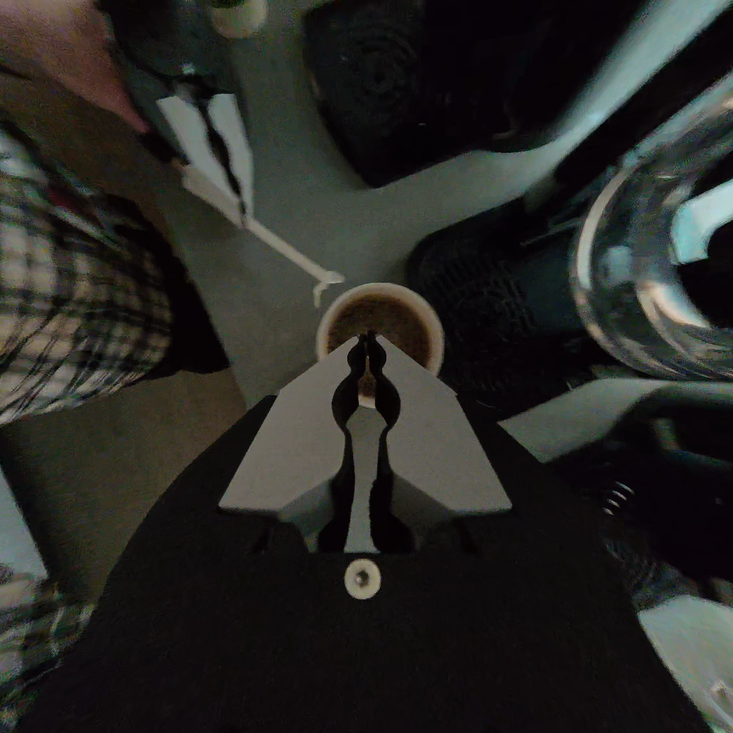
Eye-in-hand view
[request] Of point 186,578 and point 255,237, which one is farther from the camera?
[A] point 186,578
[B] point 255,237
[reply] B
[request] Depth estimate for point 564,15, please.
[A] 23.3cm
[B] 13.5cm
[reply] A
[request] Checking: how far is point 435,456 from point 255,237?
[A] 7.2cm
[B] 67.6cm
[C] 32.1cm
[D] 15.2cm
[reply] C
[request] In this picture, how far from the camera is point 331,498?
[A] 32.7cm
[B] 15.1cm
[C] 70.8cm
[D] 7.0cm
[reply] D
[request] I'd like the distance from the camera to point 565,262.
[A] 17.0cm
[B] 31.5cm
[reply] B
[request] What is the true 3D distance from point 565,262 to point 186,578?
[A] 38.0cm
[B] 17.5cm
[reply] A
